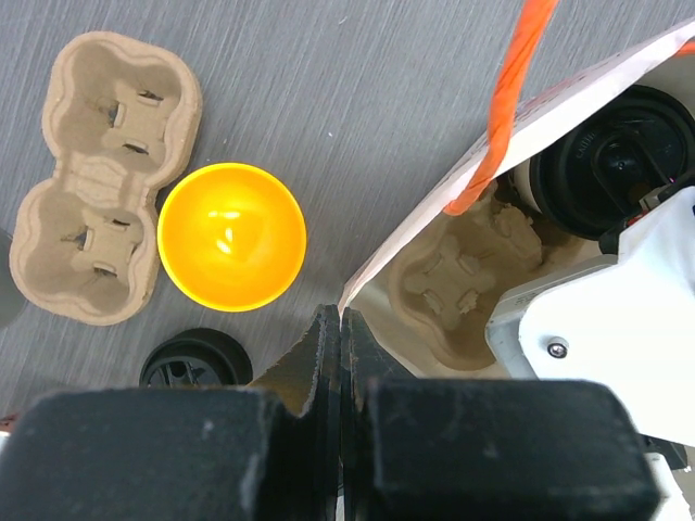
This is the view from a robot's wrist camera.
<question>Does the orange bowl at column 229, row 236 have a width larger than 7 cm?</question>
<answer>Yes</answer>
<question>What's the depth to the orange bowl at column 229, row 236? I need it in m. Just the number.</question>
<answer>0.351</answer>
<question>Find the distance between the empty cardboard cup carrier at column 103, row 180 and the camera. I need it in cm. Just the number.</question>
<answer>31.2</answer>
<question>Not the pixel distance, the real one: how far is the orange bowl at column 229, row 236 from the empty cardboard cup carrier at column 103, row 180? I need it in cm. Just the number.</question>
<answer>9.9</answer>
